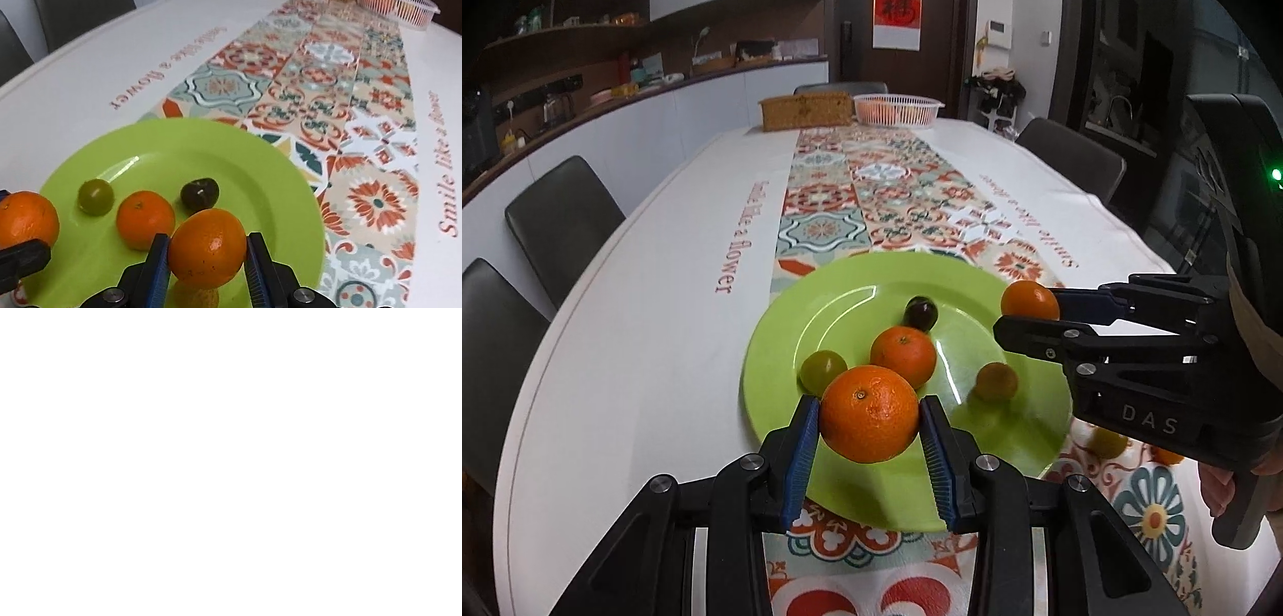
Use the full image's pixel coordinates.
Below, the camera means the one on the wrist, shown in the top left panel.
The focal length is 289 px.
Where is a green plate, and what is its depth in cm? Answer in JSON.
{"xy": [269, 178], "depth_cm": 21.9}
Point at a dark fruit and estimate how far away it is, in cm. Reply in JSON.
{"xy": [200, 193], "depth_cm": 19.9}
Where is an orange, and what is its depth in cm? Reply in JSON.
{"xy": [25, 220], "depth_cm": 12.3}
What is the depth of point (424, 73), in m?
0.385
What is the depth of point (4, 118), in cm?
32.7
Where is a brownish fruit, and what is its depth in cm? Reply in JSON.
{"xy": [199, 302], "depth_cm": 15.0}
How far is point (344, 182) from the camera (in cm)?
23.4
